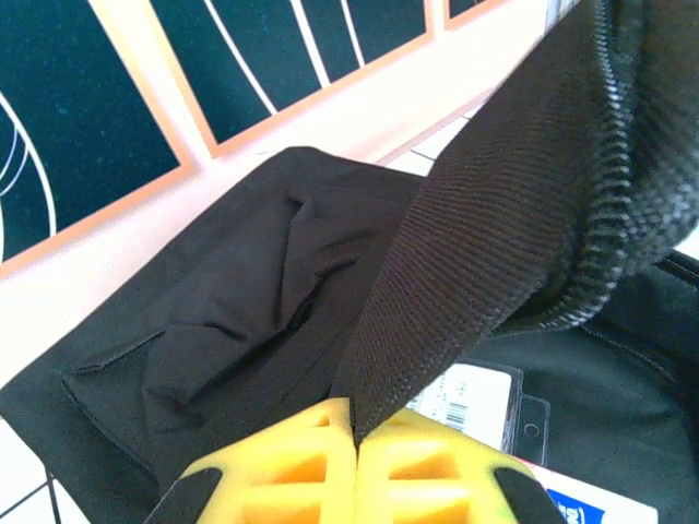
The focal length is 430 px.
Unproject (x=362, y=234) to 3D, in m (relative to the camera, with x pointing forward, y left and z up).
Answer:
(0.306, -0.010, 0.021)

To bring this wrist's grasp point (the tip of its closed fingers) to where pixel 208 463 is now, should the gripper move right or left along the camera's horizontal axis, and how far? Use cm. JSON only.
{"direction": "left", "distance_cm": 2.3}

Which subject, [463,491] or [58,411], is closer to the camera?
[463,491]

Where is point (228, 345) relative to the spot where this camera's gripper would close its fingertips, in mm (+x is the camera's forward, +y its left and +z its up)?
(158, 71, -13)

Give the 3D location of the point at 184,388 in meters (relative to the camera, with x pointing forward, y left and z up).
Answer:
(0.228, 0.087, -0.066)

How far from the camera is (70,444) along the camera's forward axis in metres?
0.22

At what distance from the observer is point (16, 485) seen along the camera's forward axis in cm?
34.7

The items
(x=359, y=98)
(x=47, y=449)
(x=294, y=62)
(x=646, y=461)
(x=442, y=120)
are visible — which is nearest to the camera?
(x=47, y=449)

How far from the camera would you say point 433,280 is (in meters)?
0.10

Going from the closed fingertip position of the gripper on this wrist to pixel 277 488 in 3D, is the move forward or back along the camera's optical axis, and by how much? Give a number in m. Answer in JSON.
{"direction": "back", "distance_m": 0.034}

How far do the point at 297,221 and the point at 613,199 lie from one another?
0.905 feet

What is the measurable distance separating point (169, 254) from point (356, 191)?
5.94 inches

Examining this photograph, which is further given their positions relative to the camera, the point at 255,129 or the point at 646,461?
the point at 255,129

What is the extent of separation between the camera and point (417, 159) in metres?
0.55

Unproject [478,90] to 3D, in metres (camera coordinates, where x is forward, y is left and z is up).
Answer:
(0.652, -0.200, 0.265)

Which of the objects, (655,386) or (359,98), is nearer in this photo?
(655,386)

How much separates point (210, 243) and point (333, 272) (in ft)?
0.33

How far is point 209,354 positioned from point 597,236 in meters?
0.22

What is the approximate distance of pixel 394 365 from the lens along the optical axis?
92 millimetres

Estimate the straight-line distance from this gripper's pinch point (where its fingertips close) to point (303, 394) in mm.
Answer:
134

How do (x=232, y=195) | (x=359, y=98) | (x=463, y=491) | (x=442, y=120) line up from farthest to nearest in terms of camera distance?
(x=442, y=120), (x=359, y=98), (x=232, y=195), (x=463, y=491)

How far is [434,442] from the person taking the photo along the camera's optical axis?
0.07m

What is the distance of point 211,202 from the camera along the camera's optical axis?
18.31 inches

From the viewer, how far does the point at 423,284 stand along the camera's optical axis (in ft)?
0.33

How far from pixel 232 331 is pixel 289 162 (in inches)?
7.14

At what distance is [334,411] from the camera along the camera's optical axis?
0.277ft

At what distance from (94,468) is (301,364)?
0.11m
